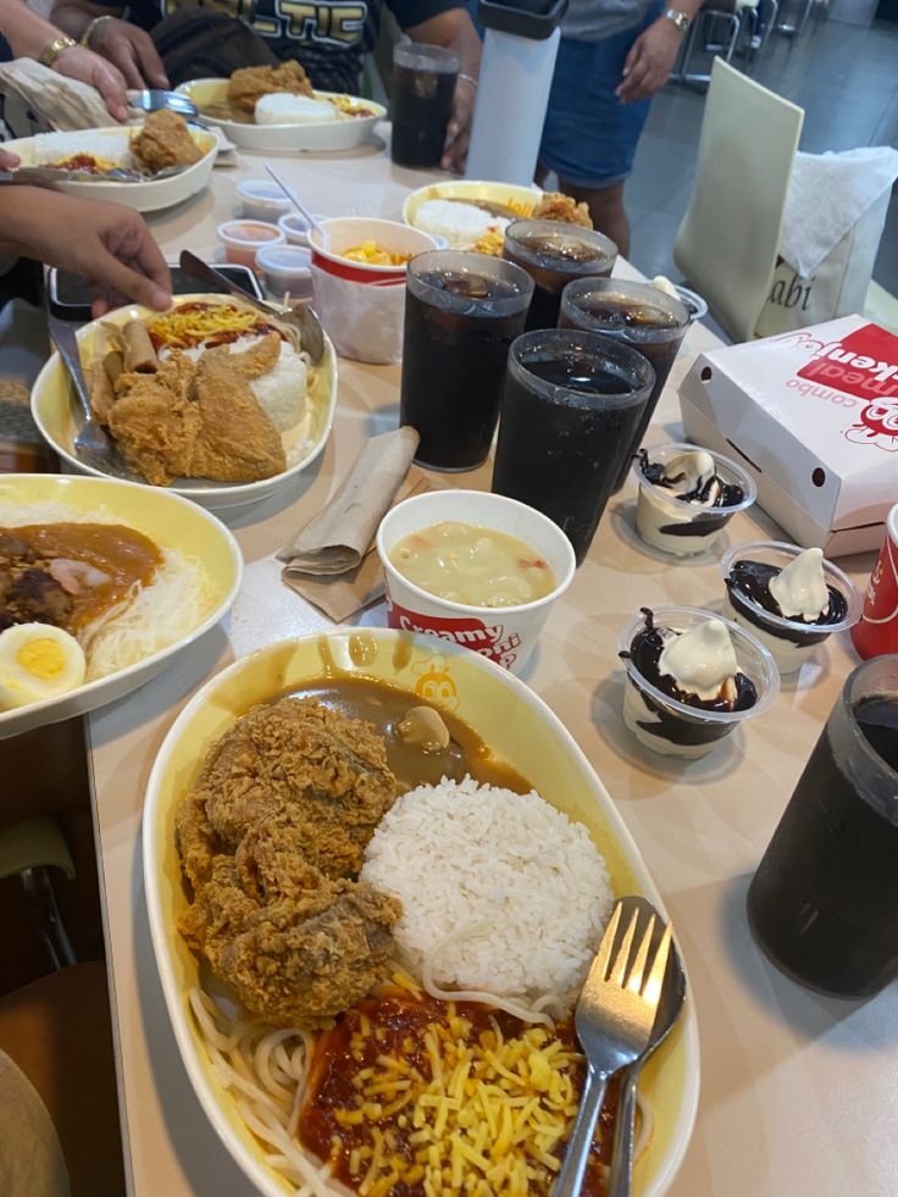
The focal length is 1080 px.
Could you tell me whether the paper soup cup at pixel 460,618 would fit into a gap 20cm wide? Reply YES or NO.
YES

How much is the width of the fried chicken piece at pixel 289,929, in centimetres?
5.8cm

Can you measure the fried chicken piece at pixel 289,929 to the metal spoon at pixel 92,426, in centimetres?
36.4cm

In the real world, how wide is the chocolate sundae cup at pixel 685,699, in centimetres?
7.5cm

